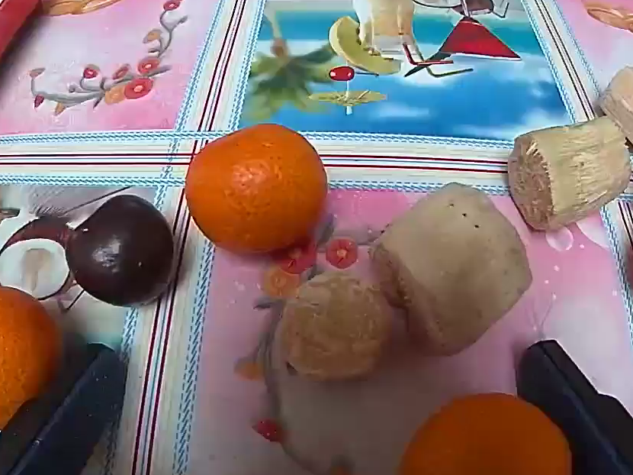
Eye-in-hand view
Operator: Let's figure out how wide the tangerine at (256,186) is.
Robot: I'd say 3.4 centimeters.
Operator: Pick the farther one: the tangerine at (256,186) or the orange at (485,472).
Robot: That would be the tangerine.
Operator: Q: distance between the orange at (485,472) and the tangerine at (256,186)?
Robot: 7.8 centimeters or so.
